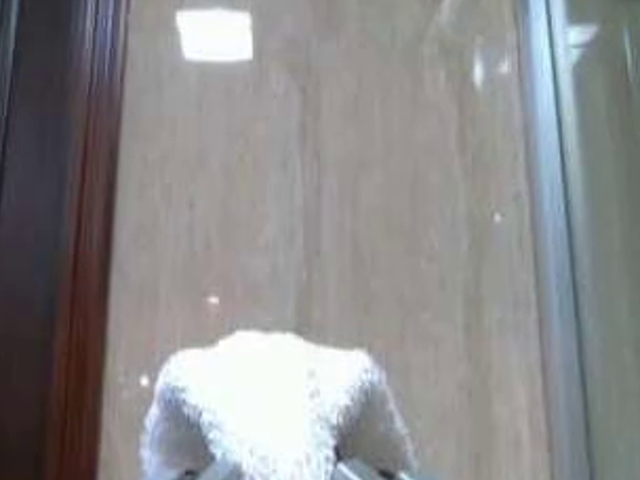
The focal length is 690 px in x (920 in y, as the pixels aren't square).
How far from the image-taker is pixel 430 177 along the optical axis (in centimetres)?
85.4

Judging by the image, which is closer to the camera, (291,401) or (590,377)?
(291,401)

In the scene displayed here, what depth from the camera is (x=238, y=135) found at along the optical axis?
2.761 ft

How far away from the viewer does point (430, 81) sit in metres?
0.887

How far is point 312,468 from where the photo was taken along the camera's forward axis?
0.166 m

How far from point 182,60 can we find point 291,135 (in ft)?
0.523

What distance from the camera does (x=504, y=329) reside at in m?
0.821

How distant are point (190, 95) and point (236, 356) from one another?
27.14 inches

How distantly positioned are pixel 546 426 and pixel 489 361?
0.266 ft

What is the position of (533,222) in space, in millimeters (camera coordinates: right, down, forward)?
(252, -17, 852)

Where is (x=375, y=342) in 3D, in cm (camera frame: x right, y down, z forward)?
(6.1, 8.7, 79.5)

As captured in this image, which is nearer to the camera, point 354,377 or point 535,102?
point 354,377

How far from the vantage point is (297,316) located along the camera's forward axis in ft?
2.605

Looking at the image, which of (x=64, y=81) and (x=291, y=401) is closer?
(x=291, y=401)

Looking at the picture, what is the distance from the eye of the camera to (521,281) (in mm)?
837

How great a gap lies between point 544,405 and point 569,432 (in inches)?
1.60

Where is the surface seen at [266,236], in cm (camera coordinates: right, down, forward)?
(-6.5, -0.3, 81.4)

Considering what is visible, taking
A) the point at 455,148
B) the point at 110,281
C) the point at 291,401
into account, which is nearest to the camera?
the point at 291,401

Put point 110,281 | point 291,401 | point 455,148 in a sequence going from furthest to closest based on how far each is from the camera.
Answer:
point 455,148 > point 110,281 > point 291,401

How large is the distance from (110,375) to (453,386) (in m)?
0.389

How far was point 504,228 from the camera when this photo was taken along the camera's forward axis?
2.787ft

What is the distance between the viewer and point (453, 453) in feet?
2.584

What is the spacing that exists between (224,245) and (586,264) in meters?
0.414
